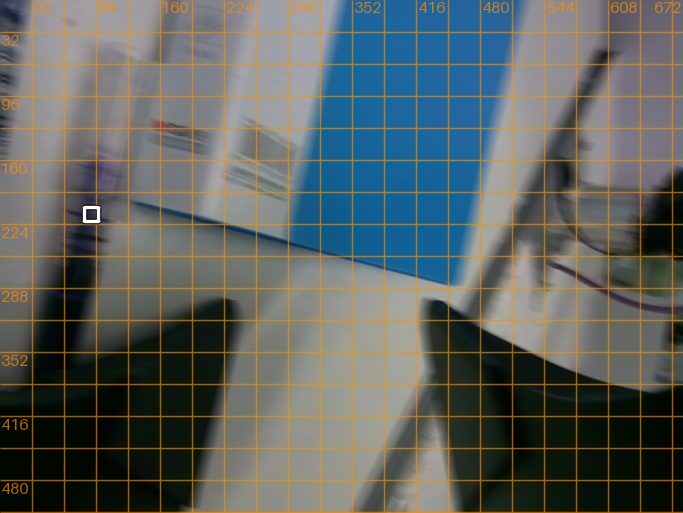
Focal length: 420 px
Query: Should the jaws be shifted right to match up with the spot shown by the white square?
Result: no
